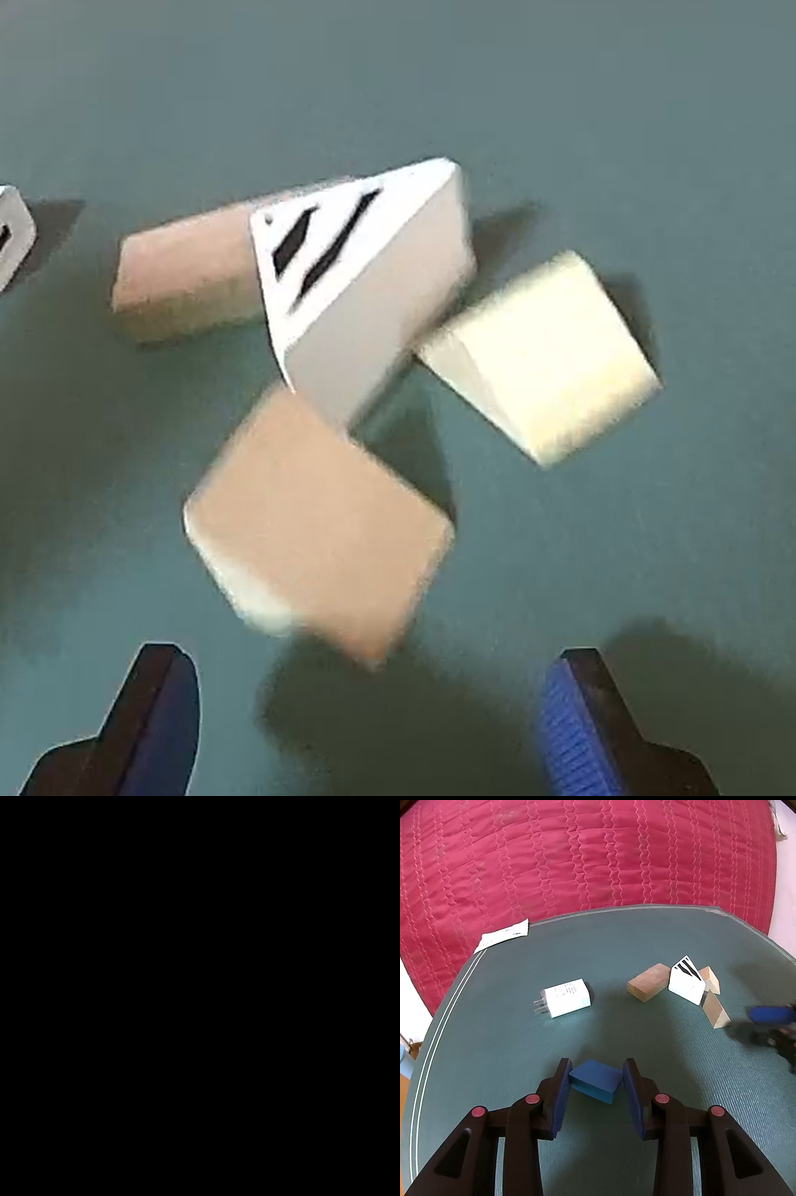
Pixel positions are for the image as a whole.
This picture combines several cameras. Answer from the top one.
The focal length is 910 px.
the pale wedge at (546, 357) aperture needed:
1.3 in.
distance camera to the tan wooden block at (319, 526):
5.6 in.
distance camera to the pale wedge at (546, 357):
6.3 in.
